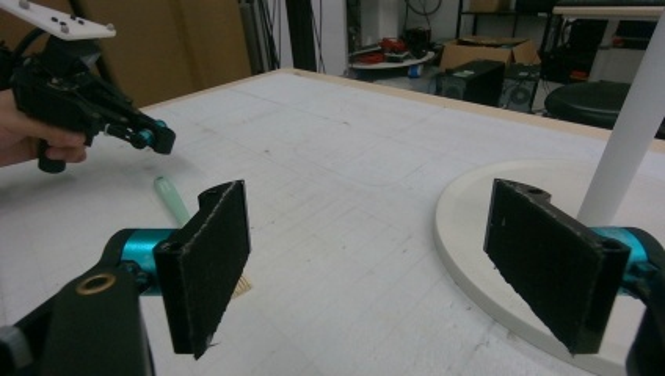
[request] Would you say pixel <595, 246> is behind pixel <352, 47>, depth-wise, from the camera's view?
[reply] Nope
[request] Would you say pixel <196, 237> is behind pixel <126, 50>, depth-wise, from the camera's view?
[reply] Nope
[request] Would you say pixel <68, 77> is behind pixel <38, 282>, depth-wise, from the camera's view?
[reply] Yep
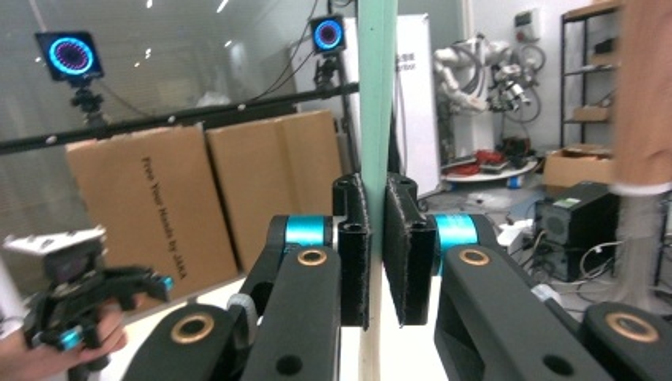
[request] Would you say pixel <162, 213> is behind pixel <604, 27>, depth-wise, from the camera's view?
[reply] Nope
[request] Would you say pixel <89, 286> is behind pixel <164, 211>, depth-wise, from the camera's view?
[reply] Nope
[request] Would you say pixel <481, 183> is behind pixel <241, 269>, depth-wise, from the camera's view?
[reply] Yep
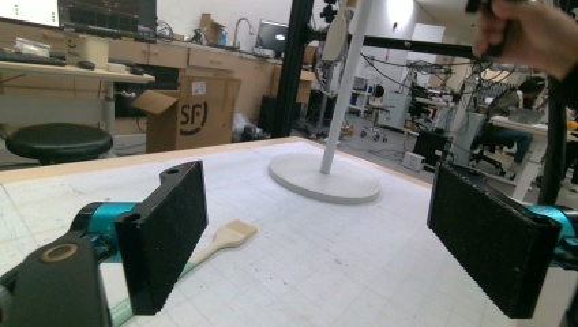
[request] Would you say pixel <424, 175> is behind pixel <513, 285>, depth-wise, from the camera's view?
[reply] Yep
[request] Would you say pixel <271, 215> is behind pixel <517, 179>, depth-wise, from the camera's view?
[reply] Nope
[request] Would you say pixel <57, 14> is behind pixel <333, 120>, depth-wise, from the camera's view?
[reply] Yep
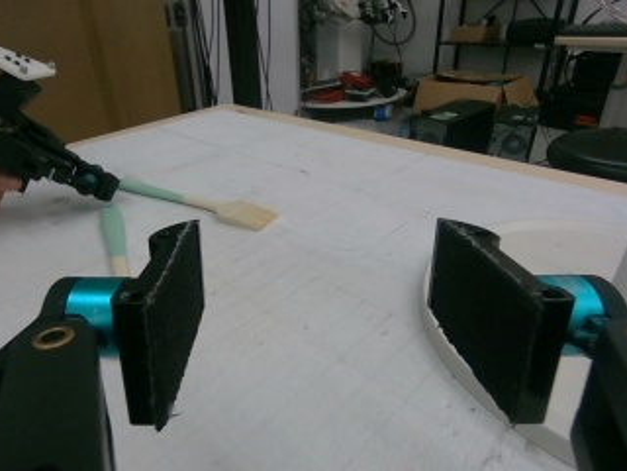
[request] Would you say pixel <559, 122> is behind pixel <320, 50>, depth-wise, from the camera's view?
[reply] Nope
[request] Would you say pixel <422, 71> is behind pixel <179, 122>, depth-wise, from the camera's view?
[reply] Yep
[request] Would you say pixel <375, 40> is behind pixel <526, 63>, depth-wise, from the camera's view?
[reply] Yep
